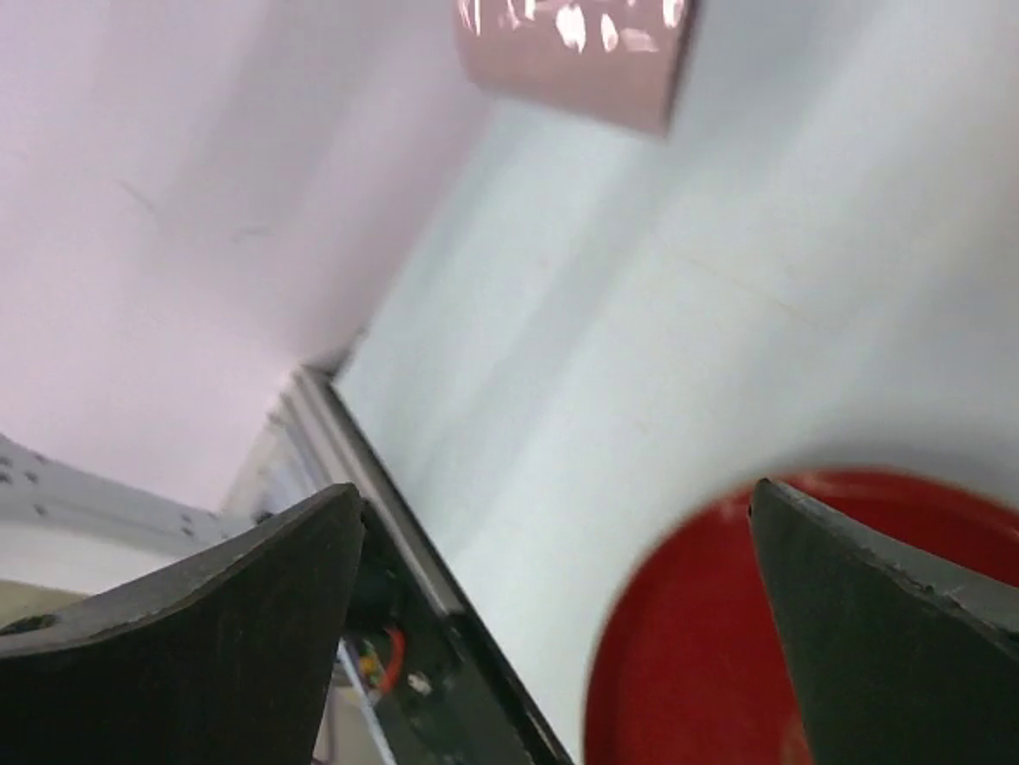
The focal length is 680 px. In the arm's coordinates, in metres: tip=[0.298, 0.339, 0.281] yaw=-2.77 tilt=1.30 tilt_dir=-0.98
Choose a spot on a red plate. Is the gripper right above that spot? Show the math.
Red plate: pixel (693, 734)
Spot straight below the gripper: (867, 569)
Error right in the picture ≈ -0.107 m
Error up in the picture ≈ -0.085 m
Picture right, in the arm's axes = (cos(yaw), sin(yaw)) = (cos(-2.77), sin(-2.77)) = (-0.932, -0.363)
Picture up, in the arm's axes = (-sin(yaw), cos(yaw)) = (0.363, -0.932)
Move = error right × picture right + error up × picture up = -0.107 × (-0.932, -0.363) + (-0.085) × (0.363, -0.932) = (0.069, 0.118) m
Target = tip + move = (0.298, 0.339) + (0.069, 0.118) = (0.367, 0.457) m
Distance to move = √(0.069² + 0.118²) = 0.137 m
Lined up (within 0.02 m)? 0.137 ≥ 0.02, so no
